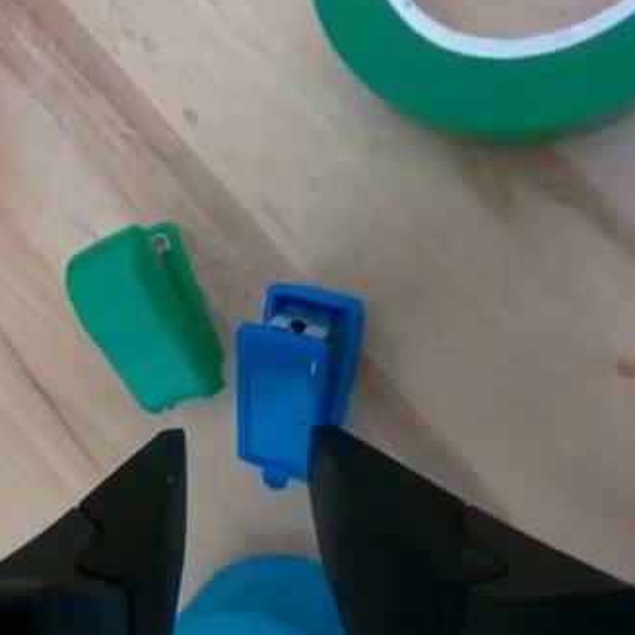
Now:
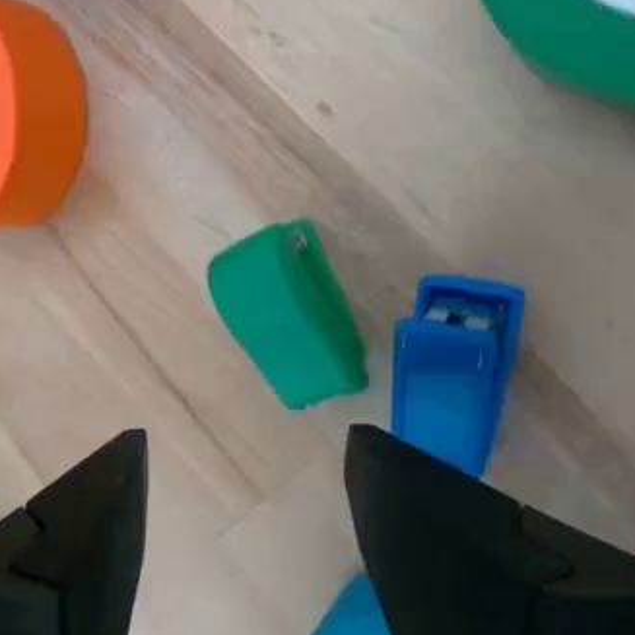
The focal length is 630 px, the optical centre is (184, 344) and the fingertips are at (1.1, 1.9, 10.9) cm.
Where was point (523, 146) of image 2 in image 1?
[367, 166]
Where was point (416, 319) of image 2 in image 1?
[260, 325]
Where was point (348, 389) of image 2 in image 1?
[202, 392]
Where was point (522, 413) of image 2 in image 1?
[363, 421]
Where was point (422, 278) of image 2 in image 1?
[271, 286]
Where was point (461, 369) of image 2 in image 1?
[300, 375]
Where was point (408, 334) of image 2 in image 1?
[250, 339]
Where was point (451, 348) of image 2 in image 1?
[290, 354]
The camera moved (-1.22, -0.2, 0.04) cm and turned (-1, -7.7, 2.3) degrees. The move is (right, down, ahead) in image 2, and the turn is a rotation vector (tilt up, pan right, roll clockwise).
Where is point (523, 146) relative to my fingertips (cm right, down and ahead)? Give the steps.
Match in image 1: (367, 166)
Lens distortion: small
Without the rotation = (367, 166) rotated by (1, 7.7, -2.3) degrees = (456, 135)
Disparity in x = 456 - 523 = -67 px
Pixels from centre = 456 - 184 = 272 px
Depth = (focal length * move right - pixels from centre * move ahead) / disparity = (630 * (-1.22) - 272 * 0.04) / (-67) = (-768.6 - 10.88) / (-67) = -779.48 / (-67) = 11.6 cm
Right of the camera = (x - centre x) * depth / focal length = (523 - 184) * 11.6 / 630 = 6.2 cm
Down from the camera = (y - centre y) * depth / focal length = (146 - 344) * 11.6 / 630 = -3.6 cm
Offset = (right, down, depth) - fingertips = (6.2, -3.6, 11.6) - (1.1, 1.9, 10.9) = (5.1, -5.5, 0.7) cm
If I closed now, would that point be between the fingertips? no
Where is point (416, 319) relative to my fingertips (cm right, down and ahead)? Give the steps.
Match in image 1: (260, 325)
Lens distortion: small
Without the rotation = (260, 325) rotated by (1, 7.7, -2.3) degrees = (347, 308)
Disparity in x = 347 - 416 = -69 px
Pixels from centre = 347 - 184 = 163 px
Depth = (focal length * move right - pixels from centre * move ahead) / disparity = (630 * (-1.22) - 163 * 0.04) / (-69) = (-768.6 - 6.52) / (-69) = -775.12 / (-69) = 11.2 cm
Right of the camera = (x - centre x) * depth / focal length = (416 - 184) * 11.2 / 630 = 4.1 cm
Down from the camera = (y - centre y) * depth / focal length = (319 - 344) * 11.2 / 630 = -0.4 cm
Offset = (right, down, depth) - fingertips = (4.1, -0.4, 11.2) - (1.1, 1.9, 10.9) = (3.0, -2.3, 0.3) cm
If I closed now, would that point be between the fingertips? no
